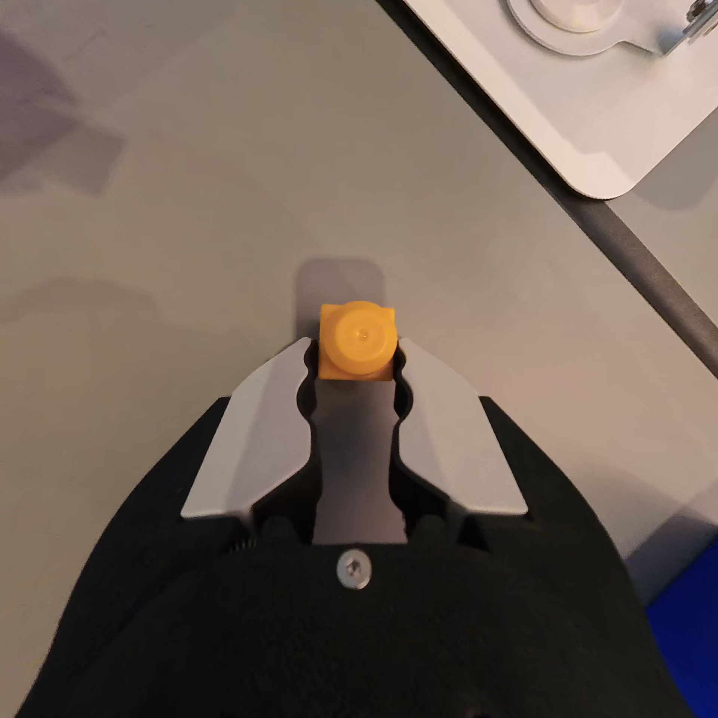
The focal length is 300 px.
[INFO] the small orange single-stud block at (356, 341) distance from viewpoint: 0.105 meters
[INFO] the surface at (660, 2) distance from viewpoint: 0.186 meters
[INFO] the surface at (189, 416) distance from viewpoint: 0.153 meters
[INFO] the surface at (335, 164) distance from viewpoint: 0.169 meters
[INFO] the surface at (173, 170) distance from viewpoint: 0.161 meters
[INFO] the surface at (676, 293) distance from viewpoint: 0.182 meters
